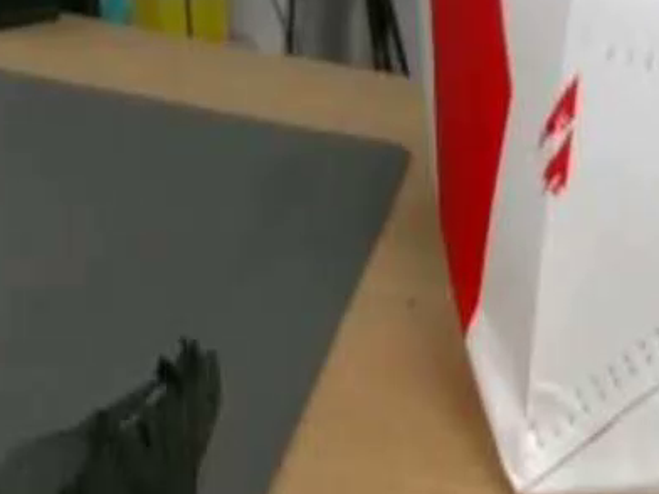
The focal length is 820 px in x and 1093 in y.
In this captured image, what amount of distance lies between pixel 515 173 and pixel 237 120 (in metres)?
0.37

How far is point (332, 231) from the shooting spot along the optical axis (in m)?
0.41

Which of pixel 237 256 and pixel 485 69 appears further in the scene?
pixel 237 256

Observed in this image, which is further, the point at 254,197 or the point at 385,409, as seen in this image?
the point at 254,197

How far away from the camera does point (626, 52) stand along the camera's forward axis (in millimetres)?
199

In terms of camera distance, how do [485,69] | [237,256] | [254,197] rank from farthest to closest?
[254,197] > [237,256] > [485,69]

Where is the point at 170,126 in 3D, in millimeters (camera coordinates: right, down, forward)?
(-93, -53, 540)

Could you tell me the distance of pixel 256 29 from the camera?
6.283 ft

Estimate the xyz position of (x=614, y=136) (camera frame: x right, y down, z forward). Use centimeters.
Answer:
(7.2, -2.1, 20.2)

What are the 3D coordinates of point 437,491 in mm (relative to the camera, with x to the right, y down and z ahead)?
(30, 51, 221)

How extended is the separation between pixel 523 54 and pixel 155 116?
1.207 feet

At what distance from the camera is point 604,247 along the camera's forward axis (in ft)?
0.67

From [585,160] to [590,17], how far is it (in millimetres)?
26

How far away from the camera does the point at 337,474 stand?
0.745 ft

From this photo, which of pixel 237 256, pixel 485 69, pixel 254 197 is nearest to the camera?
pixel 485 69

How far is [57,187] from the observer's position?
41.8 centimetres

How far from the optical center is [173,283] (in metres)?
0.34

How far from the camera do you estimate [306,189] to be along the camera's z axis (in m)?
0.46

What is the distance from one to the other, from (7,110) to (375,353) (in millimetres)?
312

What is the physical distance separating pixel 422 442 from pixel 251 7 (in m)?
1.73

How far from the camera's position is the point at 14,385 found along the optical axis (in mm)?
266

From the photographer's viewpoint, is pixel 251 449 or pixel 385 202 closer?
pixel 251 449

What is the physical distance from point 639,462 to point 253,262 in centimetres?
19.5
